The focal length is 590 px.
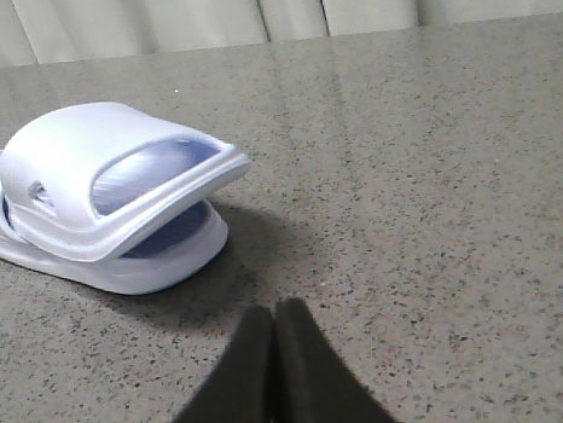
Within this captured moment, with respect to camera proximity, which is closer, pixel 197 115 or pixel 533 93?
pixel 533 93

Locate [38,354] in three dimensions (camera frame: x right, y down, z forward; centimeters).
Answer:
(-12.7, 7.4, 31.3)

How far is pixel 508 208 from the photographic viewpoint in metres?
0.32

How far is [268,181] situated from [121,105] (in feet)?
0.37

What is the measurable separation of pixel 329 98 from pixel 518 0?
0.688 feet

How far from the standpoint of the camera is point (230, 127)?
500mm

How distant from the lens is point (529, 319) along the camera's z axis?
25.7 cm

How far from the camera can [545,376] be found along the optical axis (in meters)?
0.23

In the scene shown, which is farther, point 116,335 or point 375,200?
point 375,200

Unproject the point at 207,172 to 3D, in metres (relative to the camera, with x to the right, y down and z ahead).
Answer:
(-0.035, -0.019, 0.280)

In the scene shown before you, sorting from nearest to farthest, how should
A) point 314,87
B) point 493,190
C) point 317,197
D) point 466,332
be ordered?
point 466,332 < point 493,190 < point 317,197 < point 314,87

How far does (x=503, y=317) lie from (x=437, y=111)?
211 mm

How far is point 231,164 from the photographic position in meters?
0.29

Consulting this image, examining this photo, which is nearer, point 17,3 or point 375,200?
point 375,200

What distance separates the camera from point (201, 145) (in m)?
0.30

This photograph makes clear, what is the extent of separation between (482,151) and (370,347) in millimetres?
172

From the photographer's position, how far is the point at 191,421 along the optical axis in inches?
2.98

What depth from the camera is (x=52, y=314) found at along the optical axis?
1.113 feet

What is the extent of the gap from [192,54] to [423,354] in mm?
535

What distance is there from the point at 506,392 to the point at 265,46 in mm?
509

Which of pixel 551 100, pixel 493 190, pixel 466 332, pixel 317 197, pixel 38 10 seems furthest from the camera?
pixel 38 10

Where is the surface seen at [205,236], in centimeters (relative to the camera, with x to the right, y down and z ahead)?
(-4.2, 1.4, 32.8)

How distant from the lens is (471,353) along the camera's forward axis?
0.818 ft
